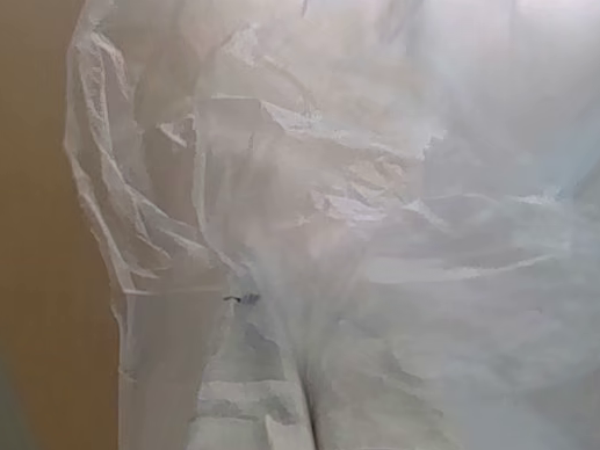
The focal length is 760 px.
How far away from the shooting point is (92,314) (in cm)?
67.9

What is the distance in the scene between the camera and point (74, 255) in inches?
24.41

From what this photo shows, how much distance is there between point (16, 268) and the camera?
490 millimetres

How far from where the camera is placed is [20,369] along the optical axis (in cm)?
49.4

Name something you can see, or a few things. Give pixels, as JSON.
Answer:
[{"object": "trash bag", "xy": [360, 124]}]

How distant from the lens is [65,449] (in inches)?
23.71

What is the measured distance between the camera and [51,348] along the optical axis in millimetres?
564
